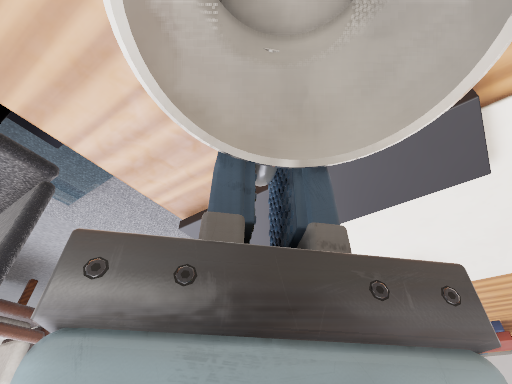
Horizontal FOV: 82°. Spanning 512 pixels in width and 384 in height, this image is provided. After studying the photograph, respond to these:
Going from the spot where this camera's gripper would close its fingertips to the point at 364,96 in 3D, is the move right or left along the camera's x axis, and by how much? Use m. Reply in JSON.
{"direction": "right", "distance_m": 0.035}

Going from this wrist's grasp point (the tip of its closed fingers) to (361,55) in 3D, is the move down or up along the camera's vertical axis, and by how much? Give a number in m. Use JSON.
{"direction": "up", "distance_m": 0.035}

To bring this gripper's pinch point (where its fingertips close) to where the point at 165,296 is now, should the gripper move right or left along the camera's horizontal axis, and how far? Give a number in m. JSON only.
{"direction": "left", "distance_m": 0.021}

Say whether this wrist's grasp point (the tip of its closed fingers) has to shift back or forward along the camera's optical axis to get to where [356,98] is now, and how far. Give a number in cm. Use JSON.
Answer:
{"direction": "back", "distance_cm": 2.5}

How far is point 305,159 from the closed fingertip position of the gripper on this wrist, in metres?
0.038

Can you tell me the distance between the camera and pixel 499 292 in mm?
755

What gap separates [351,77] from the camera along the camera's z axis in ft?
0.371

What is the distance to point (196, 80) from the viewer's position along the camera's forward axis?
0.095 m

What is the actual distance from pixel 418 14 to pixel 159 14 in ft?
0.264

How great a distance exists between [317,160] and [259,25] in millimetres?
92

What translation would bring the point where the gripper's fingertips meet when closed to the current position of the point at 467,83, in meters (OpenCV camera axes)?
(0.050, -0.008, -0.056)

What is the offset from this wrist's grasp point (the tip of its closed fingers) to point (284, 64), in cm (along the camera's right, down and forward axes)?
(1.0, -3.9, 0.3)

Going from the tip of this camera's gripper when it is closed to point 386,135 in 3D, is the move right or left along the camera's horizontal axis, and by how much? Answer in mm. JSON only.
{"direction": "right", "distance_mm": 36}

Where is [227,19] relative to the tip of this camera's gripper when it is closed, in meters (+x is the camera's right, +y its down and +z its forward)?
(-0.016, -0.062, 0.008)

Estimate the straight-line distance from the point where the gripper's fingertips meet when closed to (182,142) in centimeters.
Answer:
27.7

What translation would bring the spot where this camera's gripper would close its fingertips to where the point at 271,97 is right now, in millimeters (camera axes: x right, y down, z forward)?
(3, -18, -14)

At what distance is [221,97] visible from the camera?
0.335ft

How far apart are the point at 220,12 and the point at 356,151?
0.094 metres

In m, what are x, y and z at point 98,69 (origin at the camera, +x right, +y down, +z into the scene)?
(-0.165, -0.128, 0.310)

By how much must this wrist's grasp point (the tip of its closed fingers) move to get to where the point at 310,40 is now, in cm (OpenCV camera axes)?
(2.3, -5.5, 1.4)
